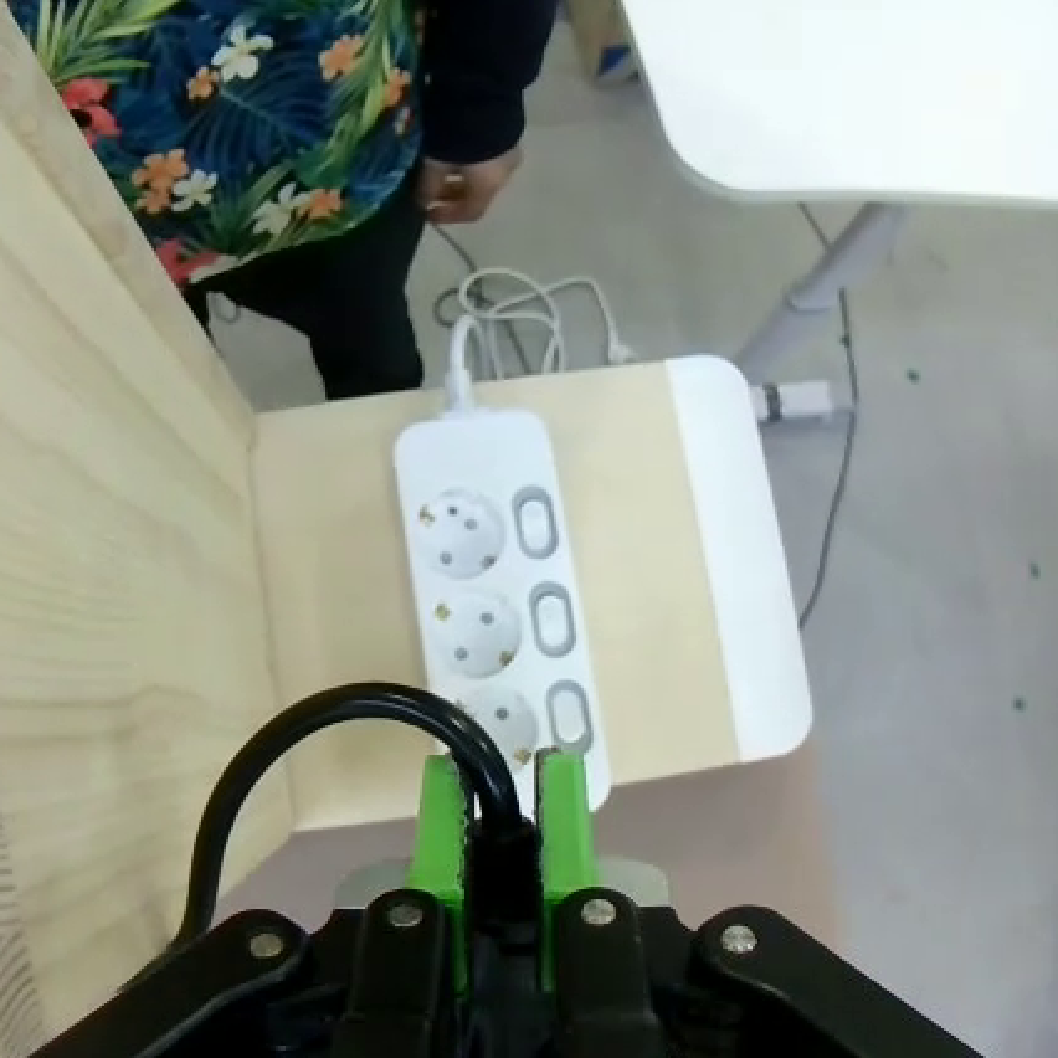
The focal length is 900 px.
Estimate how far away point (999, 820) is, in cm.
135.1
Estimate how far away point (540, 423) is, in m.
0.389
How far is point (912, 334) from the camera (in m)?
1.476
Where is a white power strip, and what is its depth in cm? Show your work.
Pixel: (502, 634)
Endpoints: (421, 627), (579, 599)
Apparent span = √((579 − 421)² + (627 − 599)²) = 160 px
Real span ≈ 6.8 cm
Depth = focal length × real span ÷ apparent span = 900 × 6.8 ÷ 160 = 38.2 cm
